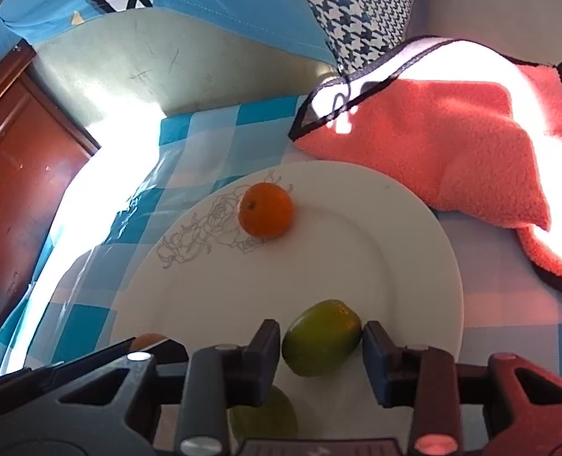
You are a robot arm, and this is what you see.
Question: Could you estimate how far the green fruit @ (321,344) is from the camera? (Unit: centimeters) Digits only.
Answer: 13.5

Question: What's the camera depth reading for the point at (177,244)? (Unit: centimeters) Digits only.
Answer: 25.9

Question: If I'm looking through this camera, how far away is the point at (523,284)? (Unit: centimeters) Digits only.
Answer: 15.3

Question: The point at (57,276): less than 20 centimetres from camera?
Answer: nope

